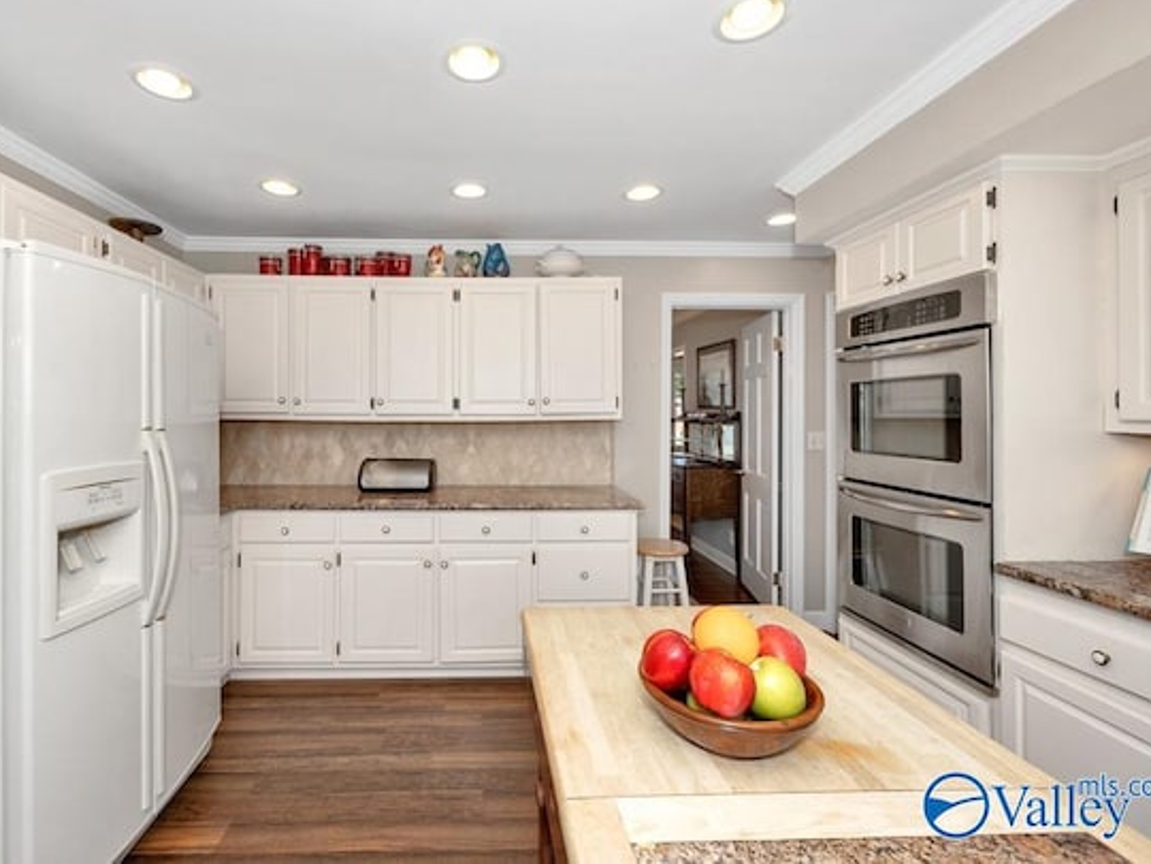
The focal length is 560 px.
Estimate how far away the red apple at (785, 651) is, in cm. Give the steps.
Edges: (757, 633), (806, 658)
True size ≈ 9.1 cm
Size in pixels = √((806 − 757)² + (658 − 633)²) = 55 px
Distance from the camera = focal length × true size ÷ size in pixels = 560 × 9.1 ÷ 55 = 92.7 cm
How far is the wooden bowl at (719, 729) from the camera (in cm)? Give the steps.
Edges: (648, 702), (825, 703)
True size ≈ 25.4 cm
Size in pixels = √((825 − 648)² + (703 − 702)²) = 177 px
Distance from the camera = focal length × true size ÷ size in pixels = 560 × 25.4 ÷ 177 = 80.4 cm
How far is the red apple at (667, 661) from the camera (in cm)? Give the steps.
Edges: (667, 628), (667, 693)
True size ≈ 10.5 cm
Size in pixels = 693 − 628 = 65 px
Distance from the camera = focal length × true size ÷ size in pixels = 560 × 10.5 ÷ 65 = 90.5 cm
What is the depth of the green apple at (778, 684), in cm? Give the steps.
Edges: (777, 657), (777, 721)
True size ≈ 9.2 cm
Size in pixels = 721 − 657 = 64 px
Distance from the camera = focal length × true size ÷ size in pixels = 560 × 9.2 ÷ 64 = 80.5 cm
